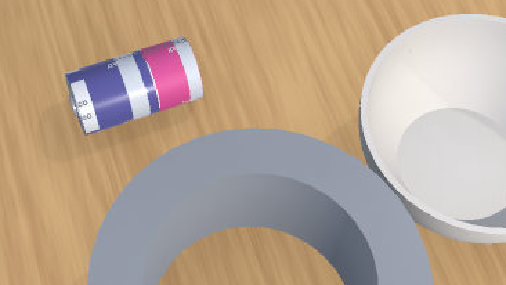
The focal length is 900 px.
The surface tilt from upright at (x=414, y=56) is 19°.
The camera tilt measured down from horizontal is 63°.
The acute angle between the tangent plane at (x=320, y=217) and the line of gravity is 0°.
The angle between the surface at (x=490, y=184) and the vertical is 90°.
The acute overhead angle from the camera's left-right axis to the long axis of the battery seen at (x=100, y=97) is 22°.
